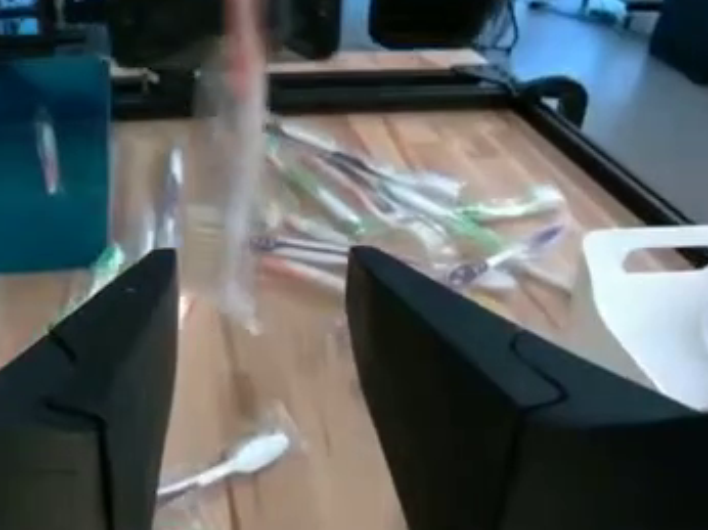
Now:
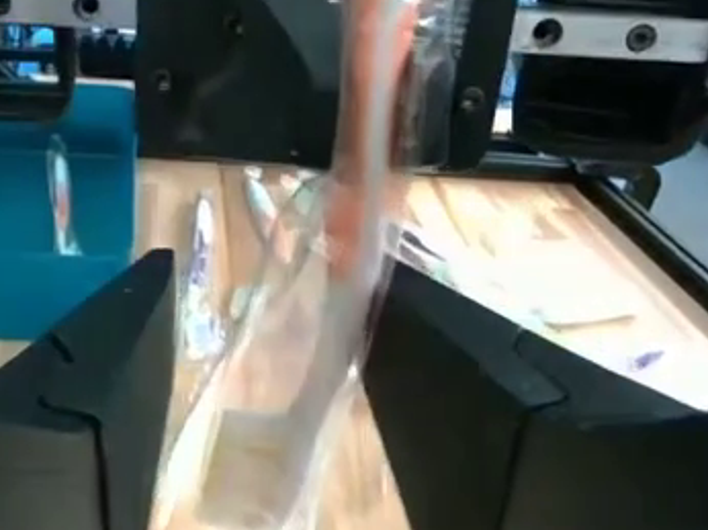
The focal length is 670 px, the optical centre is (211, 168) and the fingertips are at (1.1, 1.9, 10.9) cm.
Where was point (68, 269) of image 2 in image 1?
[60, 207]
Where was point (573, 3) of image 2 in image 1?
out of view
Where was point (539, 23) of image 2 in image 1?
out of view
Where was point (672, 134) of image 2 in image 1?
[461, 25]
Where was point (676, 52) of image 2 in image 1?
out of view
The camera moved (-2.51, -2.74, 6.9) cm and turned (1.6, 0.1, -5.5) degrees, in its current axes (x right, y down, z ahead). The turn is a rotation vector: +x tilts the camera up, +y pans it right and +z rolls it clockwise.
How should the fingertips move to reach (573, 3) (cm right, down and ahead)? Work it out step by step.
Match in image 1: out of view, so can't triangulate
Depth ≈ 14.8 cm
Right of the camera = (x − centre x) × depth ÷ focal length = (573 − 211) × 14.8 ÷ 670 = 8.0 cm
Down from the camera = (y − centre y) × depth ÷ focal length = (3 − 168) × 14.8 ÷ 670 = -3.6 cm
From the fingertips = (right, down, depth) − fingertips = (8.0, -3.6, 14.8) − (1.1, 1.9, 10.9) = (6.9, -5.5, 3.9) cm
Is that point where the fingertips would close? no
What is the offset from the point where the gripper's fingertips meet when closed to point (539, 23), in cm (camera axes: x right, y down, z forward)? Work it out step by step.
Match in image 1: out of view, so can't triangulate
Depth ≈ 14.3 cm
Right of the camera = (x − centre x) × depth ÷ focal length = (539 − 211) × 14.3 ÷ 670 = 7.0 cm
Down from the camera = (y − centre y) × depth ÷ focal length = (23 − 168) × 14.3 ÷ 670 = -3.1 cm
From the fingertips = (right, down, depth) − fingertips = (7.0, -3.1, 14.3) − (1.1, 1.9, 10.9) = (5.9, -5.0, 3.4) cm
Is that point where the fingertips would close? no
